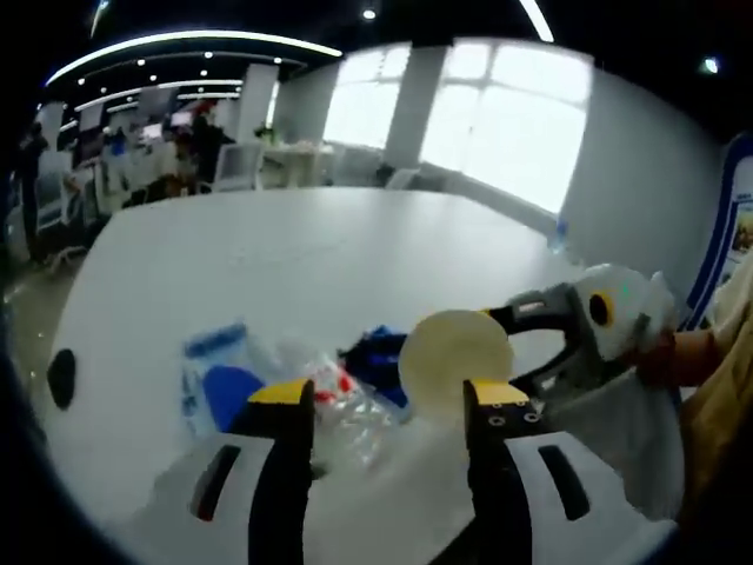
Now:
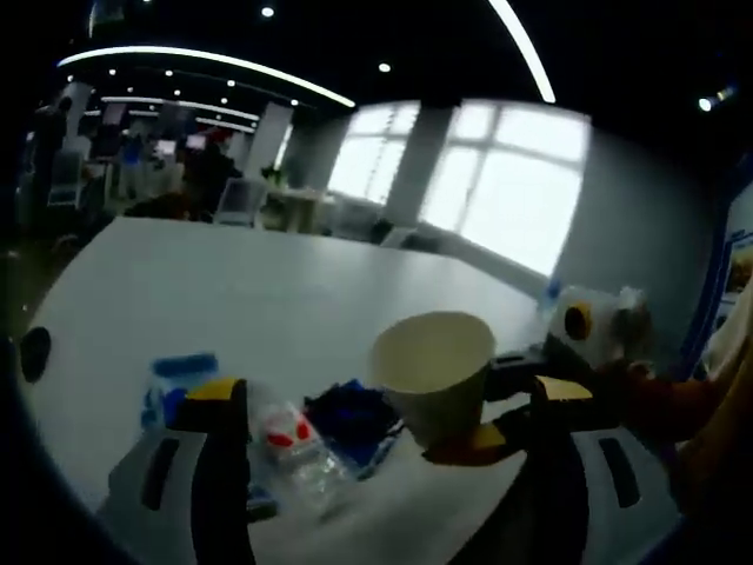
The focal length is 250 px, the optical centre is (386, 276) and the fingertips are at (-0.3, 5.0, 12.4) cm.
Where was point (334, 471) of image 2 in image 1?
[379, 419]
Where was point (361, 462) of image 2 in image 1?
[401, 404]
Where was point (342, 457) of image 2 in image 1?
[384, 403]
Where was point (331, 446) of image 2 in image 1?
[372, 395]
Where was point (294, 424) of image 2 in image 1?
[335, 378]
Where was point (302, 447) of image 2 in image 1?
[345, 400]
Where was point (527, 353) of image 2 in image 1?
[547, 297]
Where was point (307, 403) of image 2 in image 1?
[342, 355]
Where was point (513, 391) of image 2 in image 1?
[536, 326]
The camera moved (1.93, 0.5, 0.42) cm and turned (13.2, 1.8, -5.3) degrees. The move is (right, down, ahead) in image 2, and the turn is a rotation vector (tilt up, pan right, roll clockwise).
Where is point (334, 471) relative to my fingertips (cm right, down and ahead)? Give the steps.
Same point in image 1: (379, 419)
Lens distortion: too large to triangulate
Depth by eye ≈ 19.6 cm
Right of the camera ≈ -5.4 cm
Down from the camera ≈ 20.2 cm
From the fingertips = (right, down, depth) - fingertips = (-5.4, 20.2, 19.6) - (-0.3, 5.0, 12.4) = (-5.1, 15.2, 7.2) cm
Between the fingers? no
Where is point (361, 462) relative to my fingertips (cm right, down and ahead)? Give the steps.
Same point in image 1: (401, 404)
Lens distortion: too large to triangulate
Depth by eye ≈ 22.5 cm
Right of the camera ≈ -2.8 cm
Down from the camera ≈ 21.1 cm
From the fingertips = (right, down, depth) - fingertips = (-2.8, 21.1, 22.5) - (-0.3, 5.0, 12.4) = (-2.5, 16.1, 10.1) cm
Between the fingers? no
